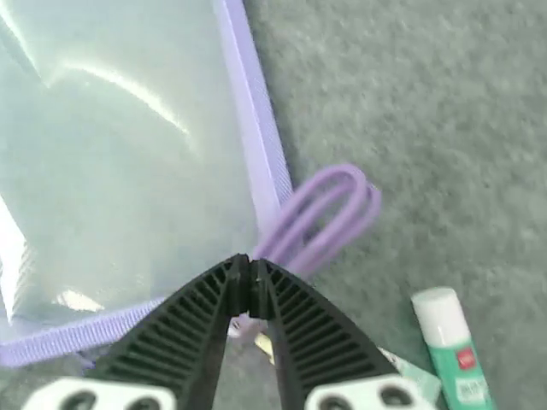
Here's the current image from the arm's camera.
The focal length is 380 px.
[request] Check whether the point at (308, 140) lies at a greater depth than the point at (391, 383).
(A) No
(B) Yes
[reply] (B)
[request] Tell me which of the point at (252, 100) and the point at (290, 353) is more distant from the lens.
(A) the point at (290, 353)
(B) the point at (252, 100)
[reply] (B)
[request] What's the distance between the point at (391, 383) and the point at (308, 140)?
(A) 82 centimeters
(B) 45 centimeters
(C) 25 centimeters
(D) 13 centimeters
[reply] (D)
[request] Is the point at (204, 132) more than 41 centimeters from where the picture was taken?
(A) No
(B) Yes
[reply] (A)
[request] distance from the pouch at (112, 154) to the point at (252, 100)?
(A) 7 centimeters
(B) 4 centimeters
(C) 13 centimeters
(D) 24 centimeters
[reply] (A)
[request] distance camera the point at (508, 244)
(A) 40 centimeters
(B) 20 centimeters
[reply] (B)
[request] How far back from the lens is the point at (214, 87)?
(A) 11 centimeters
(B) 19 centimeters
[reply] (B)
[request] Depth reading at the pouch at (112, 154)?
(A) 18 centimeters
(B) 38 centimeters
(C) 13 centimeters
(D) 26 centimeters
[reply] (A)
